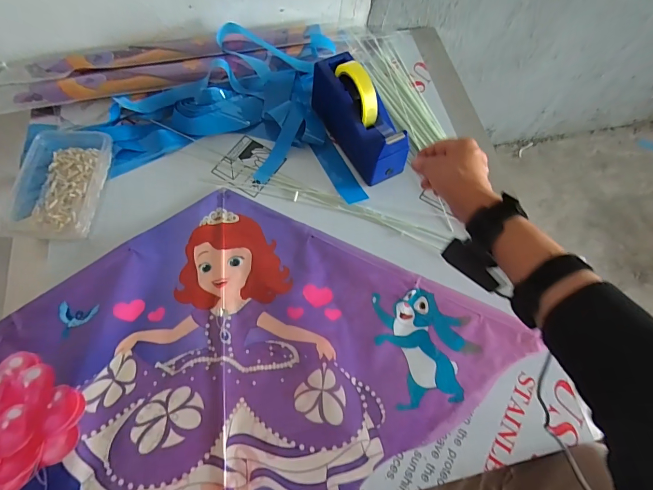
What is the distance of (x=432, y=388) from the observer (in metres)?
0.49

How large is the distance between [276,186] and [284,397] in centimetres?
32.1

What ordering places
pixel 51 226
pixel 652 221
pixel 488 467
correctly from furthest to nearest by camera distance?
pixel 652 221
pixel 51 226
pixel 488 467

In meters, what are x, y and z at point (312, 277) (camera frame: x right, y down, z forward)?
(-0.021, 0.047, 0.546)

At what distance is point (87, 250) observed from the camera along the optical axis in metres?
0.53

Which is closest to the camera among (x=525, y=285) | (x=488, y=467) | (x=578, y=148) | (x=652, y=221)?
(x=525, y=285)

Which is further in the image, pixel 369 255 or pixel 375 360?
pixel 369 255

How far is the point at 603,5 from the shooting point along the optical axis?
0.85m

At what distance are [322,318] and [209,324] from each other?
0.511ft

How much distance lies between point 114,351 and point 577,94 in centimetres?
133.6

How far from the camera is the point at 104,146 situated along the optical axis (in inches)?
22.48

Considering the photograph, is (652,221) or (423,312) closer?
(423,312)

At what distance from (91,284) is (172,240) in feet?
0.40

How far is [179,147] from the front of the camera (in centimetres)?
62.7

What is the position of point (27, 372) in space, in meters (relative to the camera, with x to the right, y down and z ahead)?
(-0.381, 0.162, 0.476)

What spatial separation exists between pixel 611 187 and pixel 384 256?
1.06 meters

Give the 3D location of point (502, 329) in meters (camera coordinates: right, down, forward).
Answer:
(0.244, 0.117, 0.518)

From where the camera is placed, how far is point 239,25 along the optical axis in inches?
27.29

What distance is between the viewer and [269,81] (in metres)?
0.66

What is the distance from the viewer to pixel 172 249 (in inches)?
21.79

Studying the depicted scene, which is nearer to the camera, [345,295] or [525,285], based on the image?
[525,285]

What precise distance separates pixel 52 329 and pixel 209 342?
209 millimetres

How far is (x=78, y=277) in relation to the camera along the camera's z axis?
52.4cm
